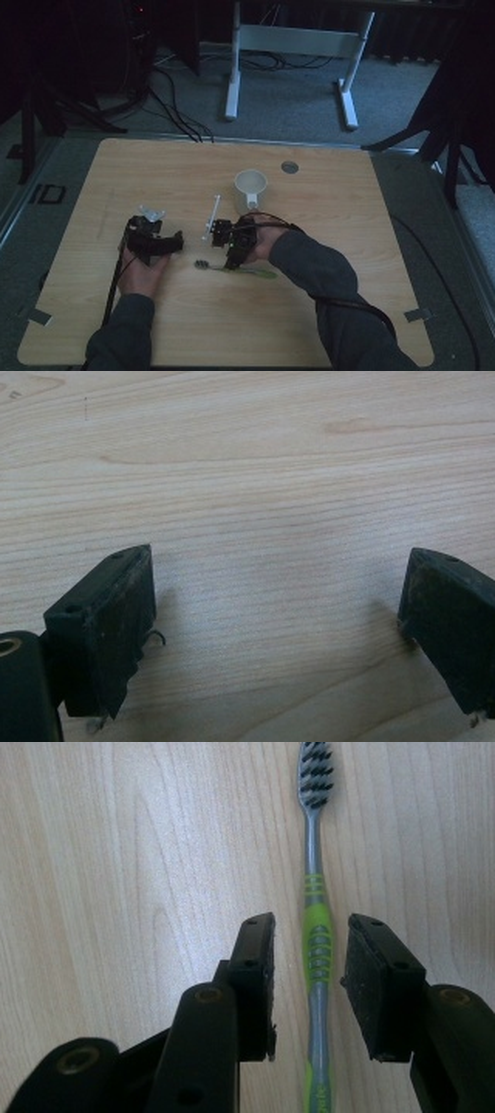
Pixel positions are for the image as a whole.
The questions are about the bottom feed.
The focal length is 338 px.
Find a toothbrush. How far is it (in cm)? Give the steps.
Pixel: (316, 951)
Opposite edges: (302, 927), (331, 927)
Size in the image = 331 - 302 = 29 px
True size ≈ 1.2 cm
Depth = focal length · true size / size in the image = 338 · 1.2 / 29 = 14.0 cm
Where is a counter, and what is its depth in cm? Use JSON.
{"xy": [105, 858], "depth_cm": 15.0}
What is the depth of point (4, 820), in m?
0.150
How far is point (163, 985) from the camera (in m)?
0.157
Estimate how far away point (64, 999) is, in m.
0.160
